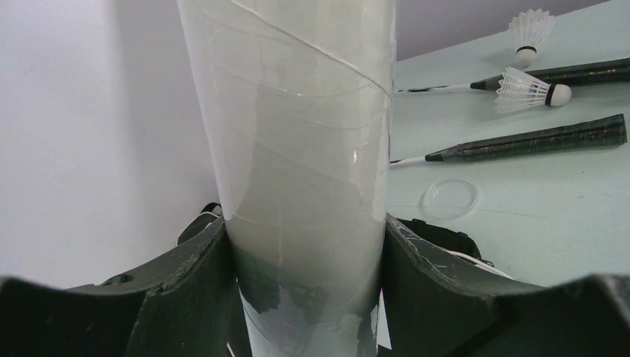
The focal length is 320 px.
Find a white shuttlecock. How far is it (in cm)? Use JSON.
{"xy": [532, 24], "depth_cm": 48.6}
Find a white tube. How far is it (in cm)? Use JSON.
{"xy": [292, 57], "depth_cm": 7.4}
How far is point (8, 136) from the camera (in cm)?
50.7
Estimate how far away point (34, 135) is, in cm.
52.7
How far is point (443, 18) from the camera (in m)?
0.712
